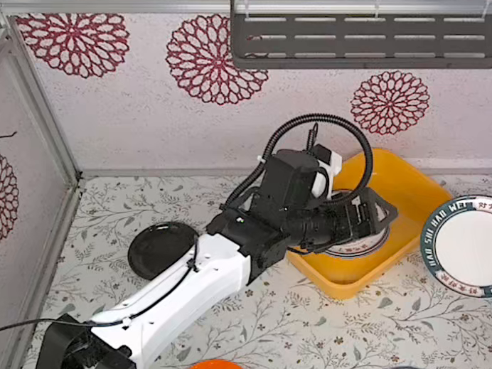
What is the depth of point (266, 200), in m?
0.648
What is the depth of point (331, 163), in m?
0.770
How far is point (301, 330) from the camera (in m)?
0.985
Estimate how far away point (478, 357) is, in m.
0.950
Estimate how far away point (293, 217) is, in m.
0.684
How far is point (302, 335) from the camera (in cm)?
97.6
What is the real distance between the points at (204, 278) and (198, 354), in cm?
45.2
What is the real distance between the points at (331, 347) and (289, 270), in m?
0.190
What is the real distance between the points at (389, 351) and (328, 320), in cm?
12.6
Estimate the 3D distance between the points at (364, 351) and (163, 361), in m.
0.362
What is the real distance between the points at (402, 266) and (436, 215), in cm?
23.5
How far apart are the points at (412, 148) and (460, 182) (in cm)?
13.8
